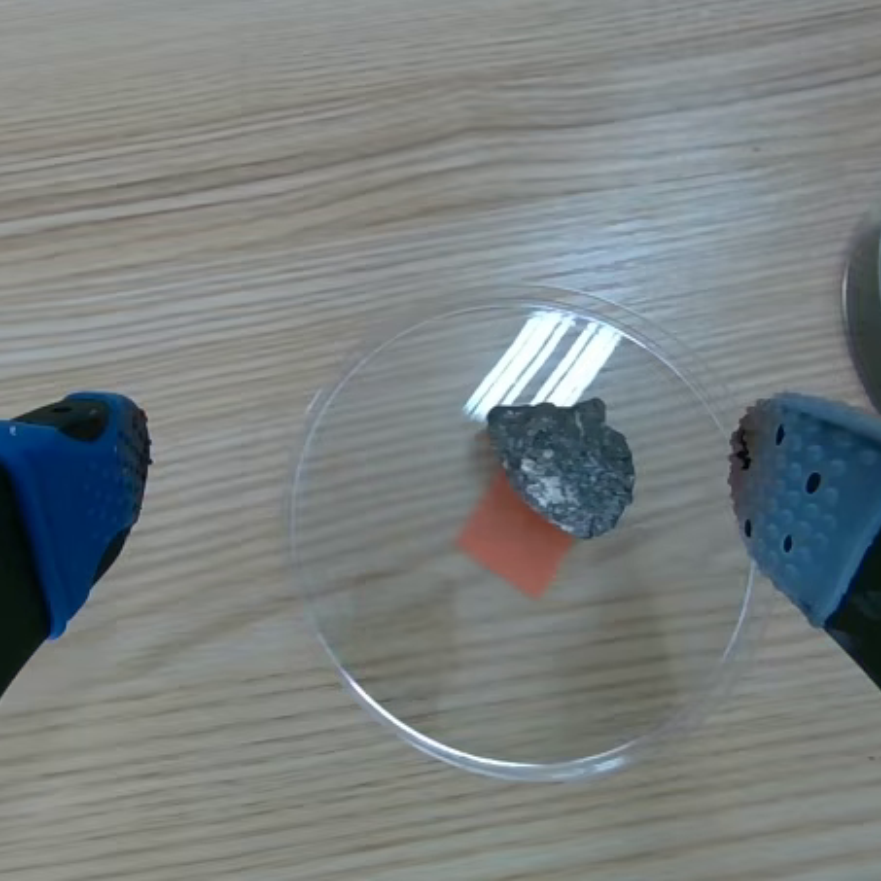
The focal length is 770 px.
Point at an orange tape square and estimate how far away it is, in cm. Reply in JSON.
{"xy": [514, 547], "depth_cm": 15.5}
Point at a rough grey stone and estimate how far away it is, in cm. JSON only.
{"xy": [563, 465], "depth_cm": 14.0}
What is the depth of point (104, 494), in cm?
10.5
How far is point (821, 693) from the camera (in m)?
0.148
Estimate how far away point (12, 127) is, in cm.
18.2
